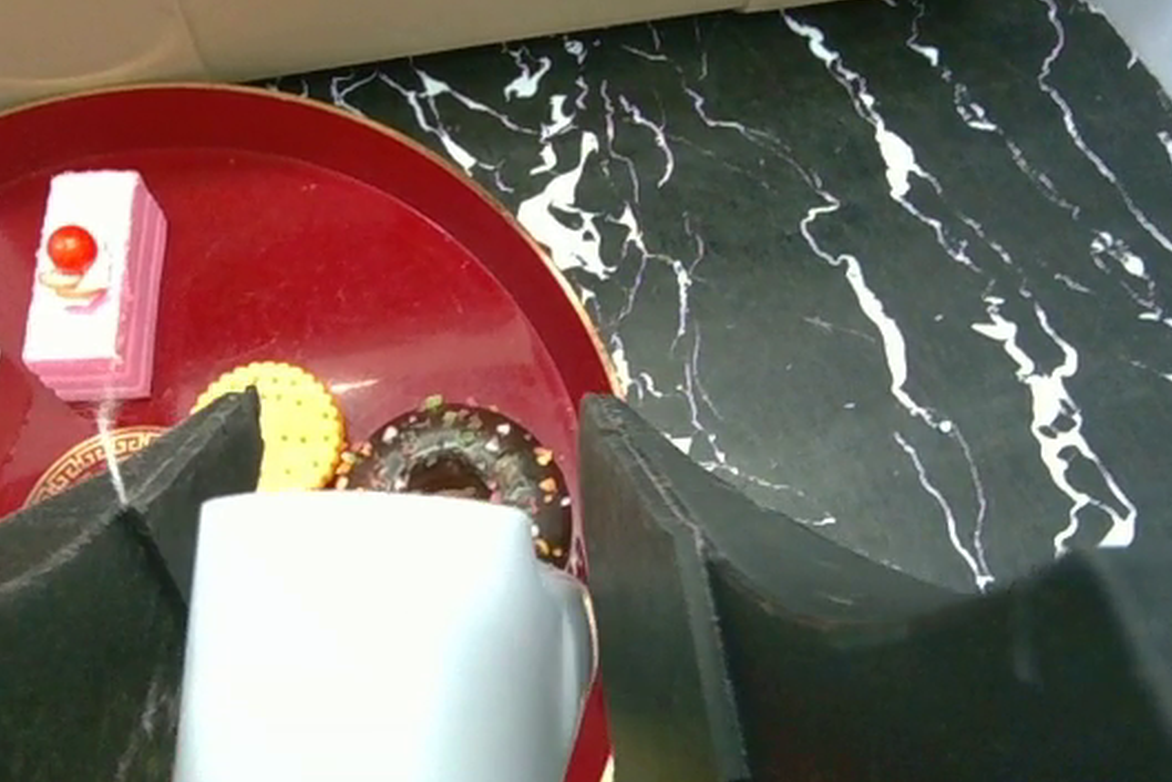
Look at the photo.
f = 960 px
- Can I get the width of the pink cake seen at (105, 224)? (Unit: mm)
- Roughly 38 mm.
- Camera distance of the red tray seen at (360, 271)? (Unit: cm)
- Roughly 32.4 cm from the viewpoint.
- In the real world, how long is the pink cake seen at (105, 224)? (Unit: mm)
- Probably 71 mm.
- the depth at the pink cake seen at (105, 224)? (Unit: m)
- Looks like 0.293 m.
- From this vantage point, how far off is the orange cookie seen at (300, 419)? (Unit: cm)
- 28.8 cm from the camera.
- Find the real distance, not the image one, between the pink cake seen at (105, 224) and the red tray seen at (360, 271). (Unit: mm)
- Looks like 82 mm.
